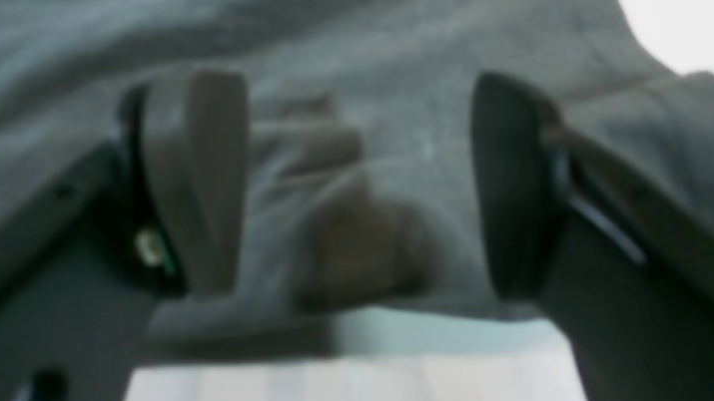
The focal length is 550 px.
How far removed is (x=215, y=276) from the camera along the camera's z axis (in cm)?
9.5

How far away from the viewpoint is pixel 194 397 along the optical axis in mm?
146

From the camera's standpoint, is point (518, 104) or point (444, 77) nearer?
point (518, 104)

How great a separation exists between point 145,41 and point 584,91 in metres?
0.127

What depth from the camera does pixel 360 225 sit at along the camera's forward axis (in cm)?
14.7

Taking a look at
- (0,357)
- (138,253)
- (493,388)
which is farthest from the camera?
(493,388)

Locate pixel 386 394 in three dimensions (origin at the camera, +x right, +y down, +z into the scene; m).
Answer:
(0.008, 0.050, 0.147)

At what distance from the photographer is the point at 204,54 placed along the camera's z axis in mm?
158

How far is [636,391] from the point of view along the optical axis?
7.3 centimetres

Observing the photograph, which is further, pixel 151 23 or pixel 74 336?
pixel 151 23

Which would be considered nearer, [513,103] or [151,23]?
[513,103]

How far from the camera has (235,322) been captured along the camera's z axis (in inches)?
5.68

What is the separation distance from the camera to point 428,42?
0.524 ft

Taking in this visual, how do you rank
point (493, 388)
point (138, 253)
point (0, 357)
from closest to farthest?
point (0, 357)
point (138, 253)
point (493, 388)

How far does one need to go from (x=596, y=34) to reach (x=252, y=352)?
134 mm

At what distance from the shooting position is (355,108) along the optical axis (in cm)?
15.5

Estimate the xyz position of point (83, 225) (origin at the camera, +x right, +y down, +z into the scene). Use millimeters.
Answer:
(-38, 3, 76)

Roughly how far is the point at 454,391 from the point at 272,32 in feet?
0.368

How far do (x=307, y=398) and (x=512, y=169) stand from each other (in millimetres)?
86

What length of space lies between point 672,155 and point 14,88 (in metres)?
0.160

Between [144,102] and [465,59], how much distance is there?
4.02 inches

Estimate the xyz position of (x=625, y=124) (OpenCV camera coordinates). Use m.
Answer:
(0.061, -0.018, 0.124)

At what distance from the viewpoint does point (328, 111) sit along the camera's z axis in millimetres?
155
